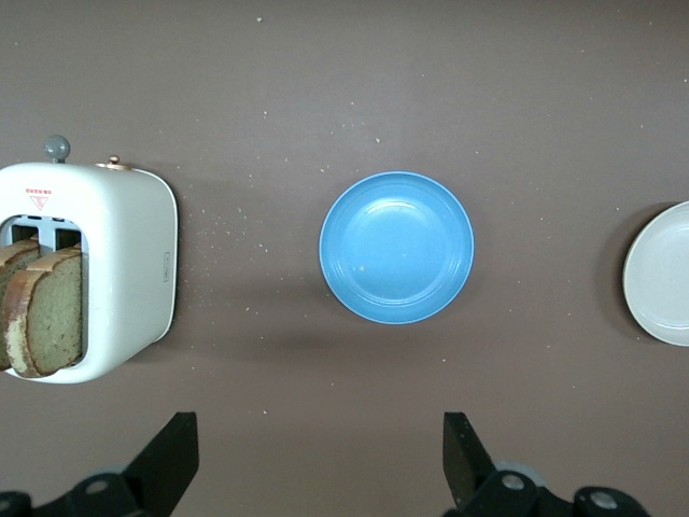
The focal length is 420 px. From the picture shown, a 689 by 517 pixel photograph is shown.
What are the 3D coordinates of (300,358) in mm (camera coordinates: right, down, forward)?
(-66, 133, 586)

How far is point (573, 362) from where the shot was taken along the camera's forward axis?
1.925ft

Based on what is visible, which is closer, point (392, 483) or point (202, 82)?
point (202, 82)

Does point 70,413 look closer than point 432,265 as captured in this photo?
No

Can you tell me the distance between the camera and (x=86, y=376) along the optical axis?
422 mm

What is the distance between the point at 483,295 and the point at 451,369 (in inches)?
4.52

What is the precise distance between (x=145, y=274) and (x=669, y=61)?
689 mm

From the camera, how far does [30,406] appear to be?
1.960 ft

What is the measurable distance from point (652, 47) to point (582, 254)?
0.887ft

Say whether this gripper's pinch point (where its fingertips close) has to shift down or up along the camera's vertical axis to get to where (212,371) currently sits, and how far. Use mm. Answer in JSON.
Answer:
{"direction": "down", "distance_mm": 91}

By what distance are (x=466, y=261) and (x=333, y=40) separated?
32.7 cm

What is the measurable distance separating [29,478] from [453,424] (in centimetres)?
74.4

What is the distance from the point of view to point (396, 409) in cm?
59.8

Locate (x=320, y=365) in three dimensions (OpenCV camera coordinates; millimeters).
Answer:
(-39, 144, 588)

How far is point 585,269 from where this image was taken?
56.6 centimetres

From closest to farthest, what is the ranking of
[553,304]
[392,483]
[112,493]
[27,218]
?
[112,493]
[27,218]
[553,304]
[392,483]

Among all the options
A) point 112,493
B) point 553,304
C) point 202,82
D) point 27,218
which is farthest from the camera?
point 553,304

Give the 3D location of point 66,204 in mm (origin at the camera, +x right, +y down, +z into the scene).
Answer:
(-267, -56, 392)

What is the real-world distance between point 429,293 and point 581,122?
29.7 cm

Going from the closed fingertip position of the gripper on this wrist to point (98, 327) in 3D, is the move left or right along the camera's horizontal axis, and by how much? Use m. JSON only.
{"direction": "left", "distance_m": 0.237}

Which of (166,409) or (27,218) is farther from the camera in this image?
(166,409)

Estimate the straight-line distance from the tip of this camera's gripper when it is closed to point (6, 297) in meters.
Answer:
0.315

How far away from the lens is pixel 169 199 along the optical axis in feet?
1.724

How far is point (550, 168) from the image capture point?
545mm

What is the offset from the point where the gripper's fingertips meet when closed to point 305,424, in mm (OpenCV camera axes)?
(-52, 172, 438)

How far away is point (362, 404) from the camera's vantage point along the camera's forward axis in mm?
597

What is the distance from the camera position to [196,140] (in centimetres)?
54.0
